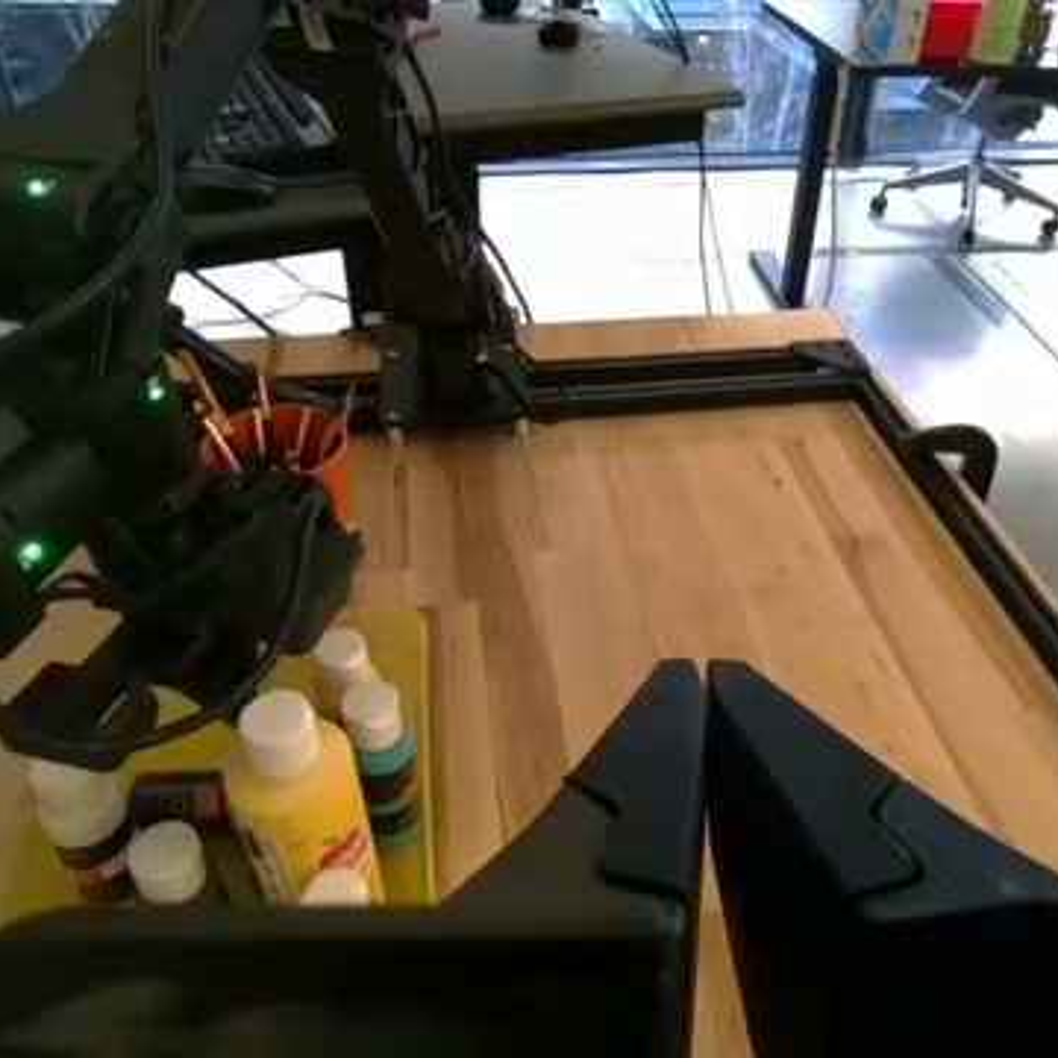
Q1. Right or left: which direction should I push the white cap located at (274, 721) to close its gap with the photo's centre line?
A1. right

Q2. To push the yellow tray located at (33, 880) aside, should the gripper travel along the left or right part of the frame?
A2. left

